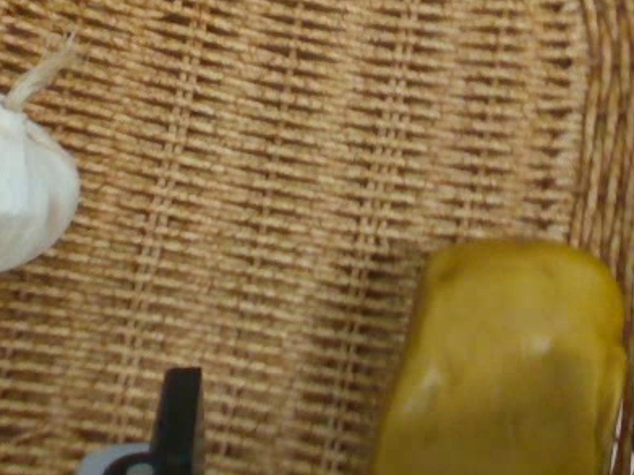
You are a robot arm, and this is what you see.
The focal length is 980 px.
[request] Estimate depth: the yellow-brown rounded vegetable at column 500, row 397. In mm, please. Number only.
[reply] 217
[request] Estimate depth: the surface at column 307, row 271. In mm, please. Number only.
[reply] 272
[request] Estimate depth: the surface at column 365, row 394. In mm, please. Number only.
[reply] 265
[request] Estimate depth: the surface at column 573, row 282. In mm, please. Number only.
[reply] 224
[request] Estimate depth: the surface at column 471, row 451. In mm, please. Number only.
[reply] 215
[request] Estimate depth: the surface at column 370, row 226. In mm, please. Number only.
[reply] 273
